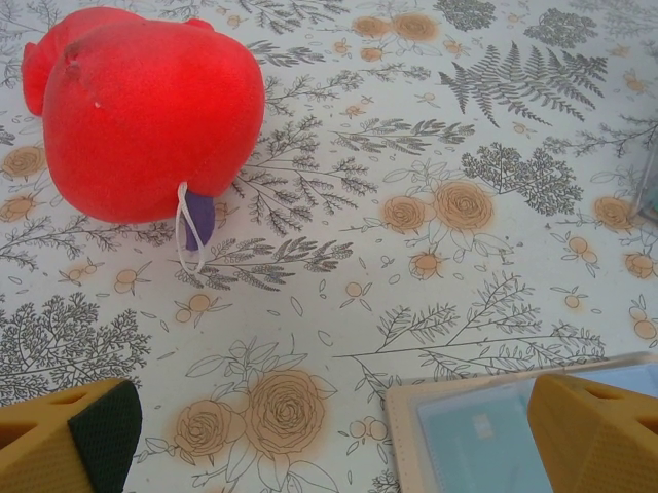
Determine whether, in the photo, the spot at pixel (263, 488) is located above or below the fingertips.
below
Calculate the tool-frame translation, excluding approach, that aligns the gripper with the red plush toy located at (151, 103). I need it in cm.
8.1cm to the left, then 5.3cm up
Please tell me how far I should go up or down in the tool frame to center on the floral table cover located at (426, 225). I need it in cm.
2.9cm down
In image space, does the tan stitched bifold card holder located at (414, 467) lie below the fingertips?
yes
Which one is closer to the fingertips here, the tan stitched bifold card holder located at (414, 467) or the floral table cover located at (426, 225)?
the tan stitched bifold card holder
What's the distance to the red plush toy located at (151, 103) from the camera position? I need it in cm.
roughly 18.0cm
